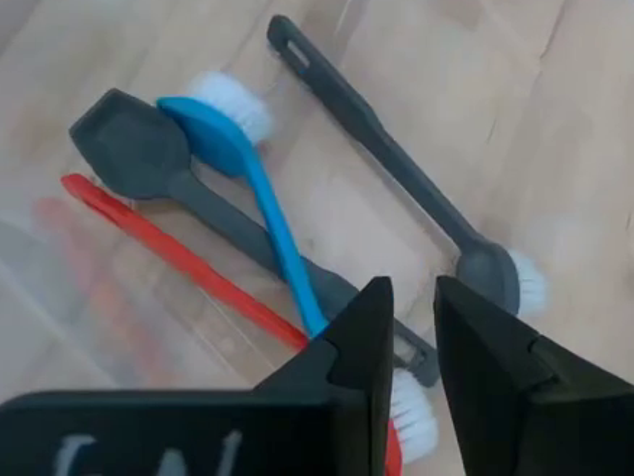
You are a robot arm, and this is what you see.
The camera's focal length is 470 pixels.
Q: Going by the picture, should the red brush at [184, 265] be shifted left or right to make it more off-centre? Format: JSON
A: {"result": "left"}
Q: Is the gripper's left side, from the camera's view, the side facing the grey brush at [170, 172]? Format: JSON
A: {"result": "yes"}
